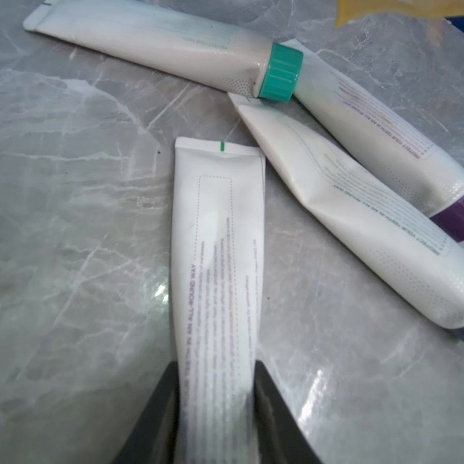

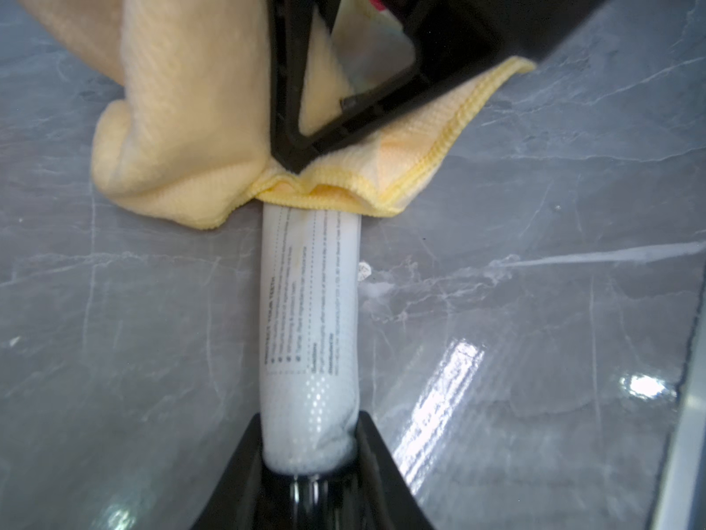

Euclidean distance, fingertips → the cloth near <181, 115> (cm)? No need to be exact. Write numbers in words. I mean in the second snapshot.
Ten centimetres.
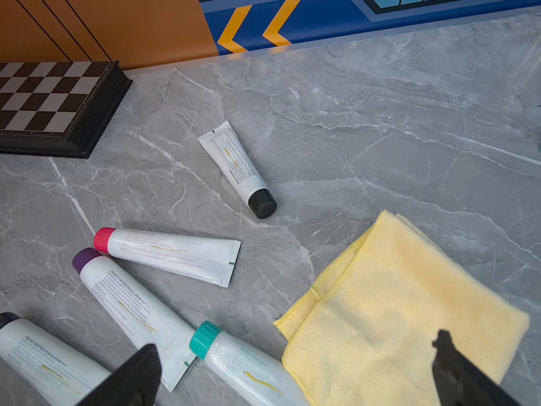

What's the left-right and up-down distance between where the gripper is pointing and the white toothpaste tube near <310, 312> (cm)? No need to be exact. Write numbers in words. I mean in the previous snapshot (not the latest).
Left by zero centimetres, up by three centimetres.
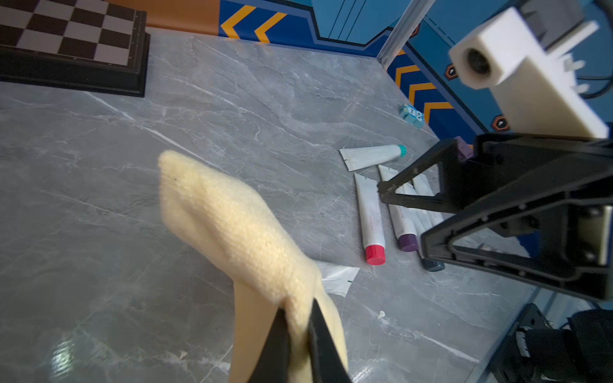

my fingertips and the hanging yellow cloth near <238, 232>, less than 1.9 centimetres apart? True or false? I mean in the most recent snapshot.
False.
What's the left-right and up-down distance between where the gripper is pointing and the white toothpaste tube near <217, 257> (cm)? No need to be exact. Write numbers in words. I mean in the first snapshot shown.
Right by zero centimetres, up by three centimetres.
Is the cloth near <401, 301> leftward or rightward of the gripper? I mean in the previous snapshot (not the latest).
Right.
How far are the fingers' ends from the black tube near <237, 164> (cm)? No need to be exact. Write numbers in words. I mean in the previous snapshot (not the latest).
Twenty-seven centimetres.
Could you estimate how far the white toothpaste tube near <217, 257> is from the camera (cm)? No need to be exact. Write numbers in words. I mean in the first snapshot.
Eleven centimetres.
